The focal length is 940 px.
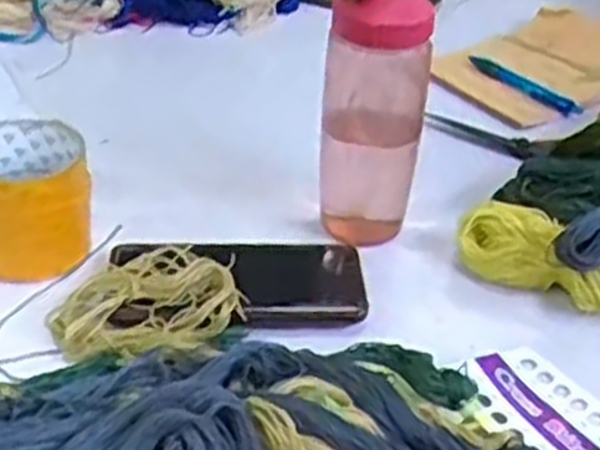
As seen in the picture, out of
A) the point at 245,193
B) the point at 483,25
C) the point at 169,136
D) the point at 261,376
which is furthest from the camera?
the point at 483,25

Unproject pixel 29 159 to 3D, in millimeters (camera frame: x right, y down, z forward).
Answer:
(-187, -45, 654)

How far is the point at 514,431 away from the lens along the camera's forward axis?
51.5cm

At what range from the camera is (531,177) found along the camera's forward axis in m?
0.690

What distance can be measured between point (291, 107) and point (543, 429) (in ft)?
1.438

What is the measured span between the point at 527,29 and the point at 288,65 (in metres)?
0.256

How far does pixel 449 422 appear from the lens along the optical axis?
0.513m

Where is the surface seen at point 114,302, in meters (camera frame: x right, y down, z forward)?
(-0.114, 0.048, 0.580)

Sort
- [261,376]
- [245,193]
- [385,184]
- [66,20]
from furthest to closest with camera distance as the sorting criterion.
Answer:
1. [66,20]
2. [245,193]
3. [385,184]
4. [261,376]

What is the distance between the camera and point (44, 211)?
595 millimetres

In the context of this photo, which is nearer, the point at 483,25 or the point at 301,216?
the point at 301,216

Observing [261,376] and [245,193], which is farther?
[245,193]

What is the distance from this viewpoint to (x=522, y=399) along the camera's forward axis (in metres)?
0.549

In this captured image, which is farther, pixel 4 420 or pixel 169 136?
pixel 169 136

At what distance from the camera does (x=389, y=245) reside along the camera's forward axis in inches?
26.42

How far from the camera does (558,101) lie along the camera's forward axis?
34.47 inches

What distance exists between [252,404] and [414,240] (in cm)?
26.7

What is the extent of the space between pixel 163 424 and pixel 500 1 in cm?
82.1

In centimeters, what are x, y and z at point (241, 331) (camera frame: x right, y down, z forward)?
(-3.7, 6.7, 58.9)

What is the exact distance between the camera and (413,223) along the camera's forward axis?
70.9 centimetres

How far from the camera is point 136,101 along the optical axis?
2.862 feet

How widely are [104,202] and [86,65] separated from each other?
21.8cm

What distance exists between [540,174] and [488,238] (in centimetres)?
8.0
